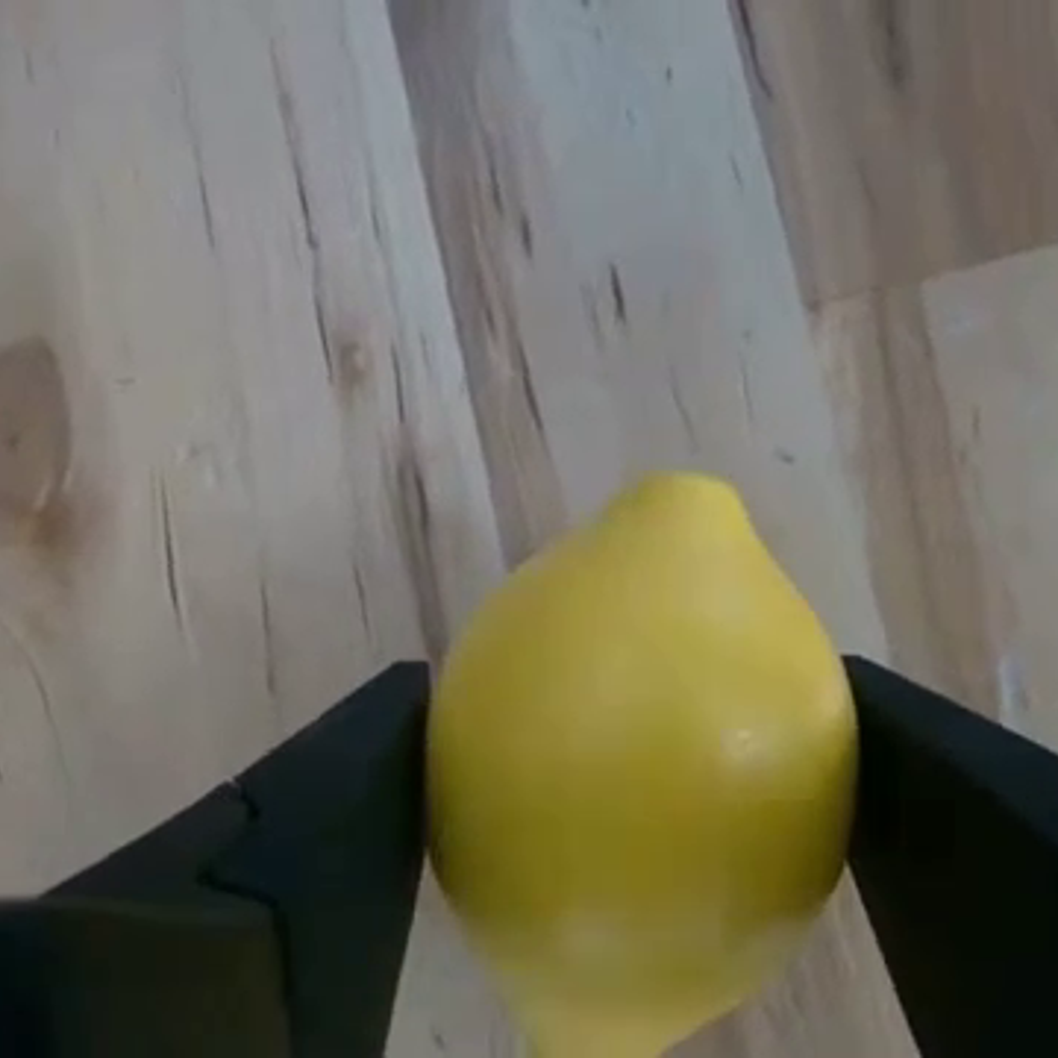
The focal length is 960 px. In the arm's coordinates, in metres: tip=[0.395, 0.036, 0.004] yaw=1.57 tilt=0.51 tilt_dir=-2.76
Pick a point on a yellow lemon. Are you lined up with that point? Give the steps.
Yellow lemon: at (642, 747)
Going straight down, the gripper lands at: (643, 690)
Gap right in the picture ~ 0.003 m
Gap up in the picture ~ -0.003 m
Picture right, in the arm's axes = (cos(yaw), sin(yaw)) = (cos(1.57), sin(1.57)) = (0.001, 1.000)
Picture up, in the arm's axes = (-sin(yaw), cos(yaw)) = (-1.000, 0.001)
Move = gap right * picture right + gap up * picture up = 0.003 * (0.001, 1.000) + (-0.003) * (-1.000, 0.001) = (0.003, 0.003) m
Goal = tip + move = (0.395, 0.036) + (0.003, 0.003) = (0.398, 0.039) m
Distance to move = sqrt(0.003**2 + 0.003**2) = 0.004 m
Lined up (within 0.02 m)? 0.004 < 0.02, so yes
